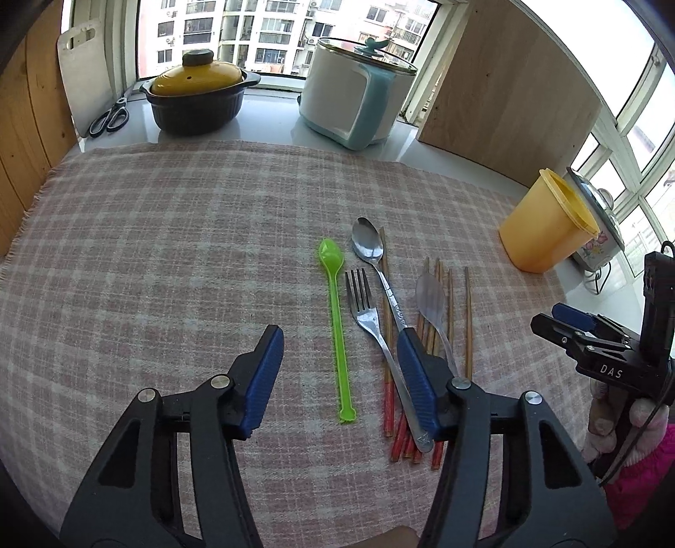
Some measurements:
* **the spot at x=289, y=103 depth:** 42.7 cm.
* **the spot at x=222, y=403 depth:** 6.7 cm.
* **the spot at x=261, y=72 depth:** 42.8 cm.
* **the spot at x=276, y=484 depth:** 13.7 cm.
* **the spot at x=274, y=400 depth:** 17.4 cm.
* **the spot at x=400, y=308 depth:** 24.9 cm.
